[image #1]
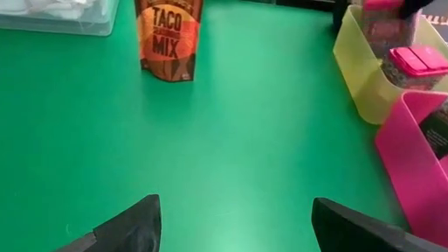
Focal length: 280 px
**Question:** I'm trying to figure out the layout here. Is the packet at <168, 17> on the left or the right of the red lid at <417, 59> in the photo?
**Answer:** left

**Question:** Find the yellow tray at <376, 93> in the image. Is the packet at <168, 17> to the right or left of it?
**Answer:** left

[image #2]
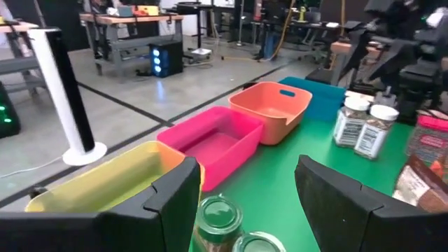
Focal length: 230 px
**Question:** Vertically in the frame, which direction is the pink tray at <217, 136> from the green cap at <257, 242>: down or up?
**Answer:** up

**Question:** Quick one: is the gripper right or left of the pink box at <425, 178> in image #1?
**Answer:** left

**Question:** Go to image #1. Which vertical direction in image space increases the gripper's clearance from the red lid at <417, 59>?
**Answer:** down

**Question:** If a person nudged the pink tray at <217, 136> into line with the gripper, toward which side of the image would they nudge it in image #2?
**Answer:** right

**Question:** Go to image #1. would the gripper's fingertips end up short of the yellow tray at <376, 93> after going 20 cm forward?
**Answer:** yes

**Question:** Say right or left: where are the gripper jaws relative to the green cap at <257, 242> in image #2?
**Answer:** left

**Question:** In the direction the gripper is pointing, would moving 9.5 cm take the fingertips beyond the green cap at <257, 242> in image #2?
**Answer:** yes

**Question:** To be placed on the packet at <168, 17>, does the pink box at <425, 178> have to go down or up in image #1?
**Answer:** up

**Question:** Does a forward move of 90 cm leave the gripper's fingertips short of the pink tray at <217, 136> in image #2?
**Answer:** no

